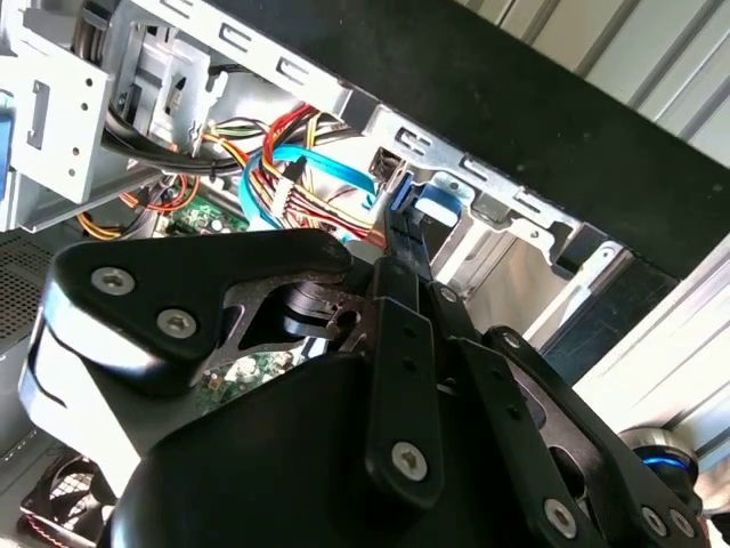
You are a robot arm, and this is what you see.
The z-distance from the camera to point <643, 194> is 14.2 cm.
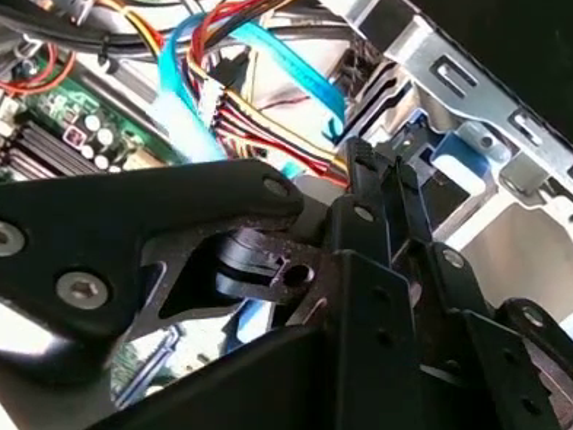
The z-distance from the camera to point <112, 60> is 31.8 cm.
